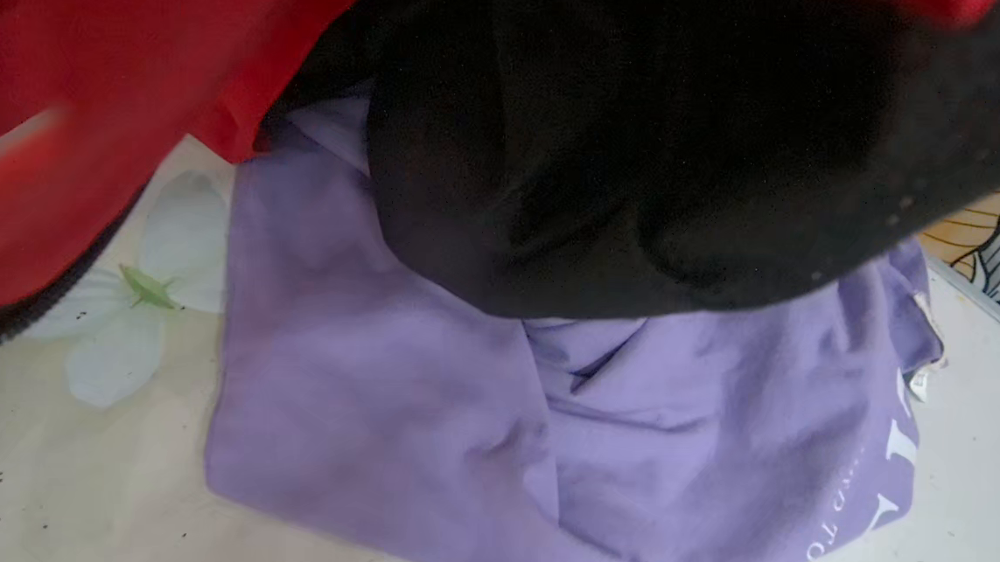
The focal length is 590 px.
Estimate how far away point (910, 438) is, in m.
0.240
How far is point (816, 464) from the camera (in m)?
0.221
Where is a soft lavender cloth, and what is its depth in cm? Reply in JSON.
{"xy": [455, 439], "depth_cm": 21.6}
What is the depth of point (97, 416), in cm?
21.6
